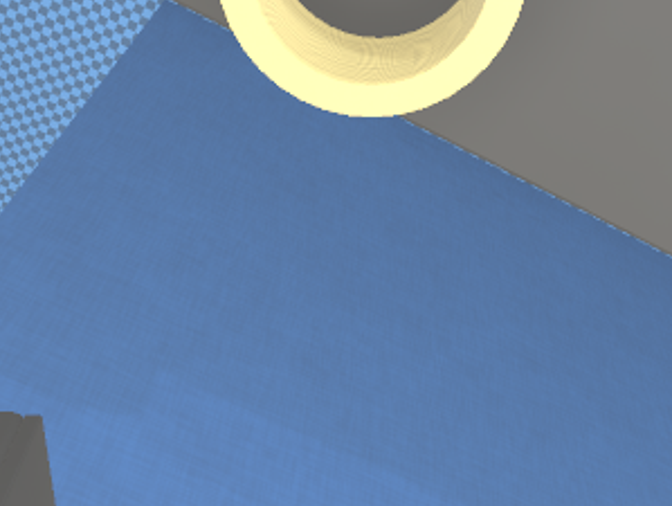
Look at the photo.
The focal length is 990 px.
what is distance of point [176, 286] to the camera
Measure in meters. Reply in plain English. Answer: In this image, the depth of point [176, 286] is roughly 0.711 meters.
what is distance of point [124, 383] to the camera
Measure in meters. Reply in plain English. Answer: In this image, the depth of point [124, 383] is roughly 0.610 meters.
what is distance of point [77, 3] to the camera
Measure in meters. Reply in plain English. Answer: In this image, the depth of point [77, 3] is roughly 1.118 meters.
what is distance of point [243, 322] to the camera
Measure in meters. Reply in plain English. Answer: In this image, the depth of point [243, 322] is roughly 0.715 meters.
